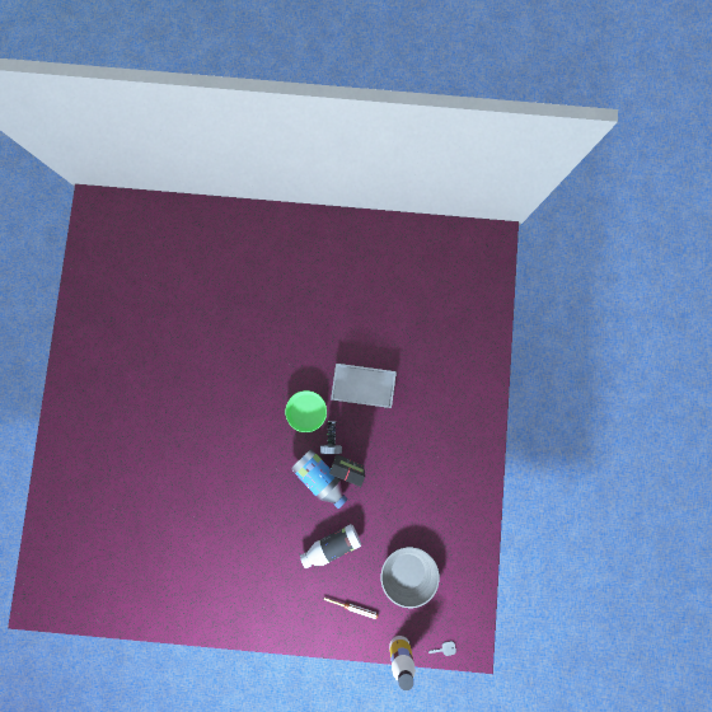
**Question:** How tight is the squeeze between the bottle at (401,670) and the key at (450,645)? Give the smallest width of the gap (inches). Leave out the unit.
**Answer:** 1.5

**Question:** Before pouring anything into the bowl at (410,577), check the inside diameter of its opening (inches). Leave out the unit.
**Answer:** 4.7

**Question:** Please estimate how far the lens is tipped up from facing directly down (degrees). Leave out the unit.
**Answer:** 5

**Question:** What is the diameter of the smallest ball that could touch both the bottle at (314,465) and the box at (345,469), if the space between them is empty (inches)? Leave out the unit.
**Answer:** 0.4

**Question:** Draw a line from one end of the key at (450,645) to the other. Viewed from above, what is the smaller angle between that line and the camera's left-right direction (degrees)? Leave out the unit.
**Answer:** 9

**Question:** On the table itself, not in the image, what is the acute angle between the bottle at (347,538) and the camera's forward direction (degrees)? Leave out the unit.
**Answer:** 64

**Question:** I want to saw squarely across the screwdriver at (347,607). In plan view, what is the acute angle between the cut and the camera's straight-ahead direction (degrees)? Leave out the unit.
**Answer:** 18

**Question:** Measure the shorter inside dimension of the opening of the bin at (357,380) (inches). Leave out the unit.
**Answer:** 2.9

